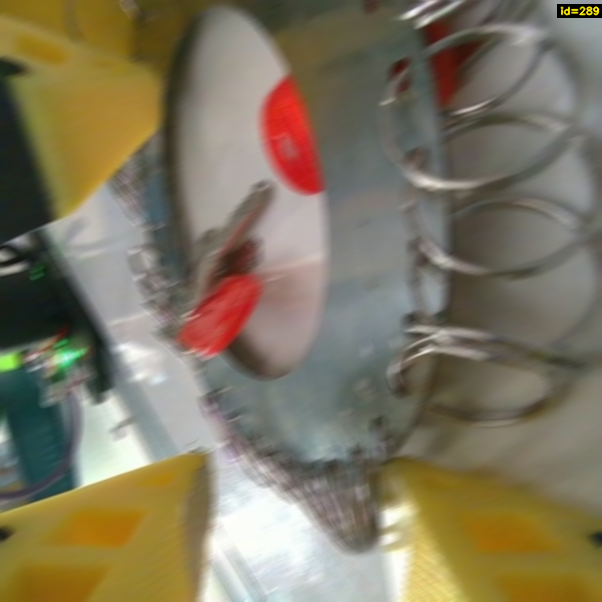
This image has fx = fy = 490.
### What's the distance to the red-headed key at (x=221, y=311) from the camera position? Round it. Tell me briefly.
From where the picture was taken, the red-headed key at (x=221, y=311) is about 5 inches away.

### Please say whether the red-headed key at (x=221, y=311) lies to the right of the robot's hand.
nope

